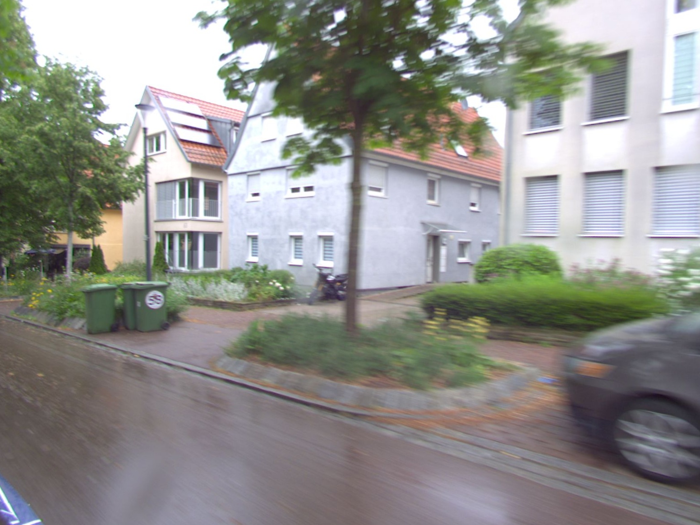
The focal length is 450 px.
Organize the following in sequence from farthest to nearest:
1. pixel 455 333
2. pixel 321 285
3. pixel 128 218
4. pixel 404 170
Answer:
pixel 128 218, pixel 404 170, pixel 321 285, pixel 455 333

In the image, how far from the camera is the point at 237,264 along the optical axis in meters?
20.8

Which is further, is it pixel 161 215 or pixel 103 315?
pixel 161 215

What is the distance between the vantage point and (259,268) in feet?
55.8

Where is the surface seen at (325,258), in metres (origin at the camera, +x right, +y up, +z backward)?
(-0.93, 0.14, -17.45)

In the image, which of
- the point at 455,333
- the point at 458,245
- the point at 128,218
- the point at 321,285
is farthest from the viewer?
the point at 128,218

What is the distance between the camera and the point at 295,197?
1822 centimetres

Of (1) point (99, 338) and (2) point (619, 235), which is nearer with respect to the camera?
(1) point (99, 338)

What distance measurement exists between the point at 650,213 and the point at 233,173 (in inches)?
644

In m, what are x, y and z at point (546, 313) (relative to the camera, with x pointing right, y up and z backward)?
(3.38, -0.85, -7.74)

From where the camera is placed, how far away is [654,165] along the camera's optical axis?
10.2 meters

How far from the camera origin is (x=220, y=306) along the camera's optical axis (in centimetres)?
1404

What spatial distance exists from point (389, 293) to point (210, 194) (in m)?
16.2

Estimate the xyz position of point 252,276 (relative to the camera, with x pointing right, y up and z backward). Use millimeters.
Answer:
(-3614, -500, -16726)

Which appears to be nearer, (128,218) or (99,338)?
(99,338)

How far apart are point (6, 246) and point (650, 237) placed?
24.6 m

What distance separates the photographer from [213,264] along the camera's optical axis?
24.7 metres

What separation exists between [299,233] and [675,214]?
1212cm

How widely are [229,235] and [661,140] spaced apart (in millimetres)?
16882

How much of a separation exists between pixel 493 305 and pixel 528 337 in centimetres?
90

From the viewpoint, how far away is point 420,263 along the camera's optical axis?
19.0 m

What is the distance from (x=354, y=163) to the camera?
603 centimetres

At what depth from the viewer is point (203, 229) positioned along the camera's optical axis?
78.9 ft
